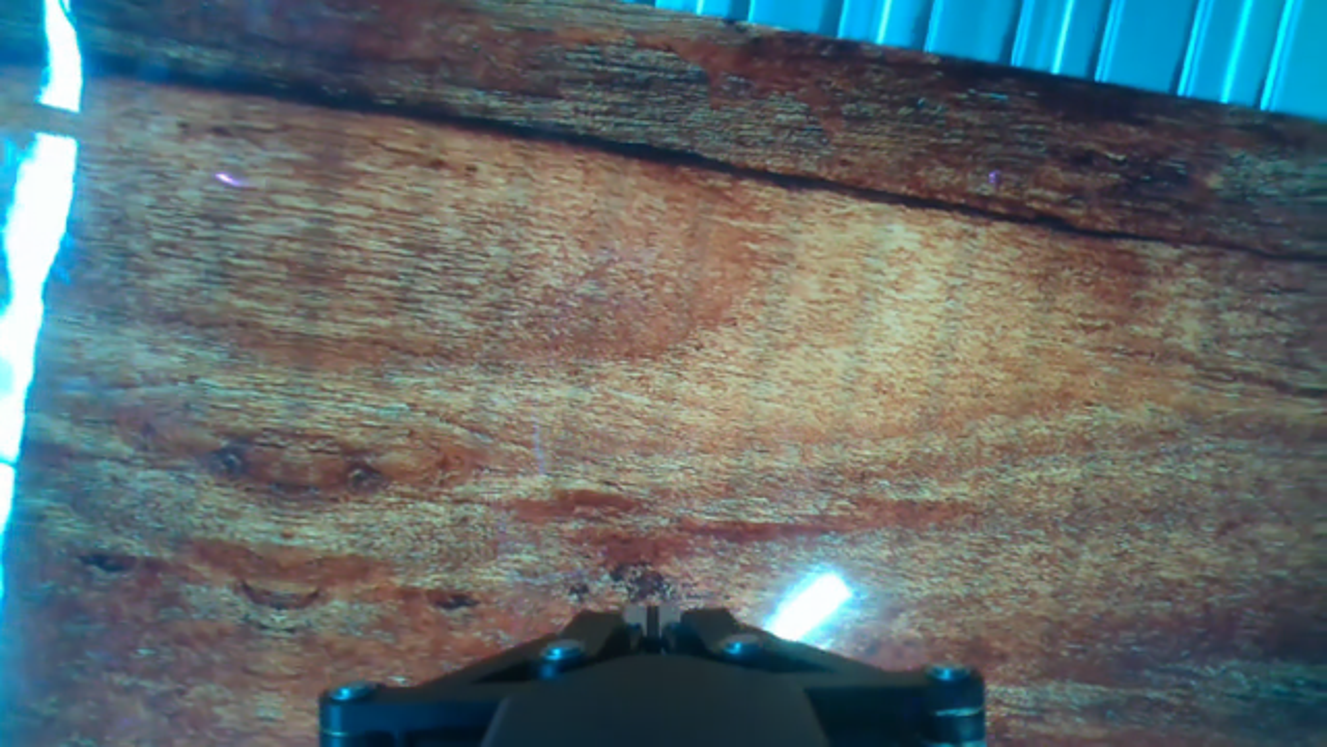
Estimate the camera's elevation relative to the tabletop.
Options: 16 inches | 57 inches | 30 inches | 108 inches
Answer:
16 inches
